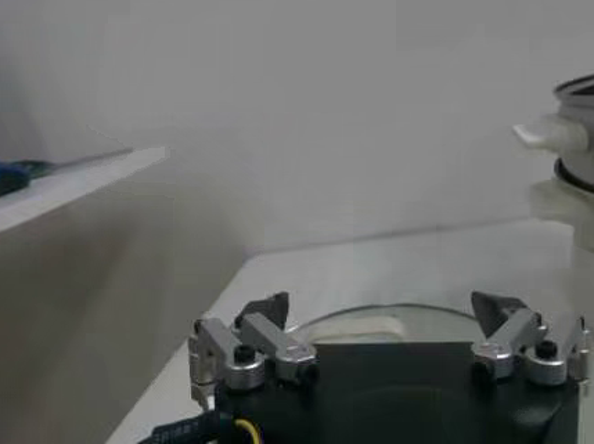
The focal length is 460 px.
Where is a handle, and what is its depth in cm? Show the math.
Pixel: (557, 136)
Endpoints: (515, 134), (587, 134)
Span in the image = 587 - 515 = 72 px
Real span ≈ 5.7 cm
Distance = focal length · real span / span in the image = 460 · 5.7 / 72 = 36.4 cm
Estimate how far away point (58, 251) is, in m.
0.81
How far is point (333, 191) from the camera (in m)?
0.73
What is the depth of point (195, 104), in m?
0.71
